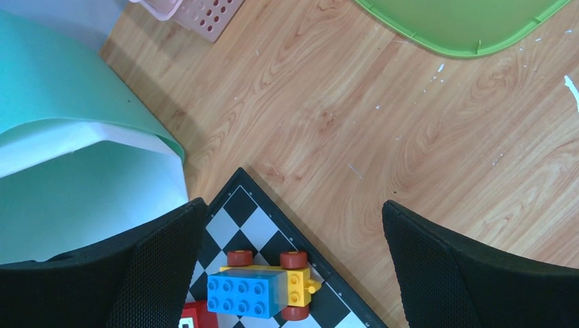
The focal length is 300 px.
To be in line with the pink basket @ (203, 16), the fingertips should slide 119 millimeters left.
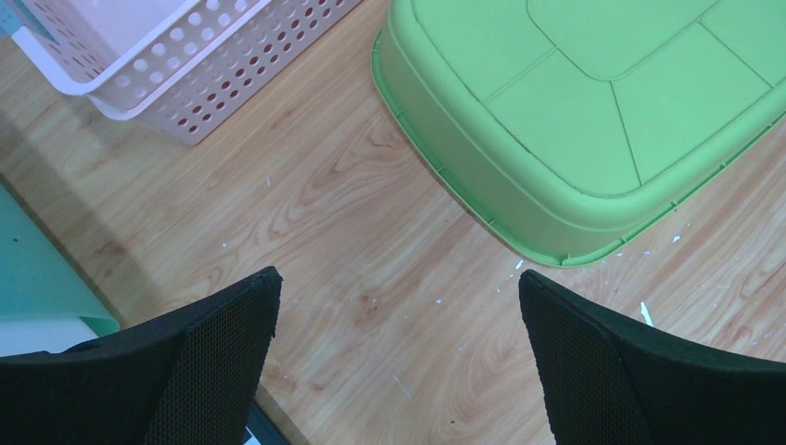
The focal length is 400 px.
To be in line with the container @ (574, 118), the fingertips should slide 109 millimeters right.
